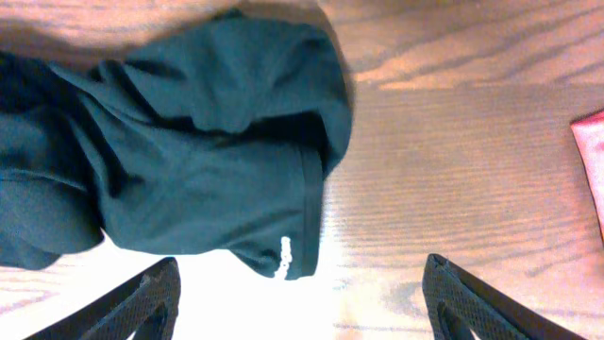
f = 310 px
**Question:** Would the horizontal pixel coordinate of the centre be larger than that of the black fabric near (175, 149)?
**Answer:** yes

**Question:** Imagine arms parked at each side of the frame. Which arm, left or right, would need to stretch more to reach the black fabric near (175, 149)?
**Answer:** right

